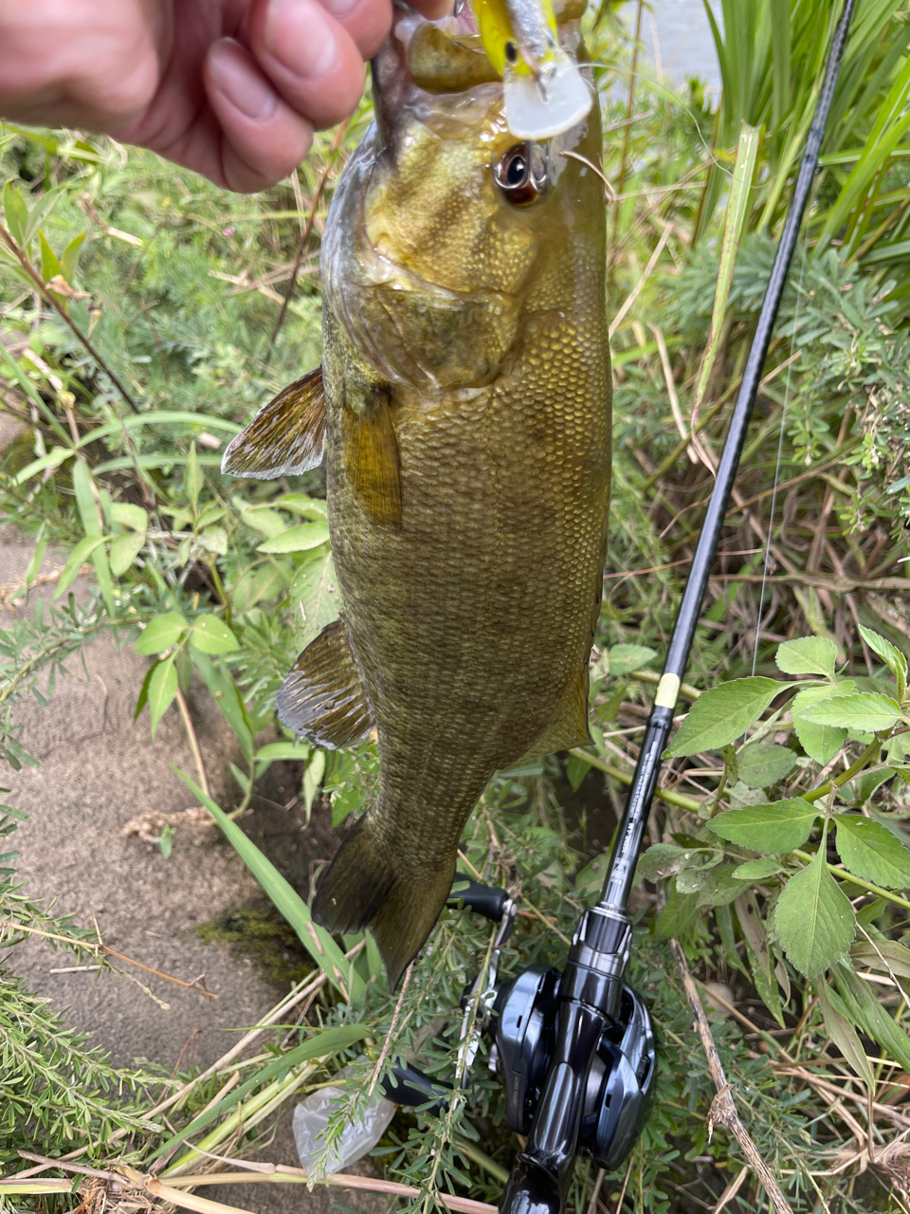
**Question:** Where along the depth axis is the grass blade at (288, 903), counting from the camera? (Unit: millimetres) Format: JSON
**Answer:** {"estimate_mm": 383}

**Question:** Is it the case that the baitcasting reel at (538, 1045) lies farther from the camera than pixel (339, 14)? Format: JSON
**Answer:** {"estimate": true}

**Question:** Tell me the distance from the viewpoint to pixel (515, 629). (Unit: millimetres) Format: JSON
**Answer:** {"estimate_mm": 275}

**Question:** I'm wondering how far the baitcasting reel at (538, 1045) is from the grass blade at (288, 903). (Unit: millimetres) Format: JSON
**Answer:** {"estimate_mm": 139}

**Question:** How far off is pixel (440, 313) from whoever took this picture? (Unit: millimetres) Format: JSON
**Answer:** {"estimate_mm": 254}

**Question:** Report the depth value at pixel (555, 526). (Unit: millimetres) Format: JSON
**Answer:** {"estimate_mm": 263}

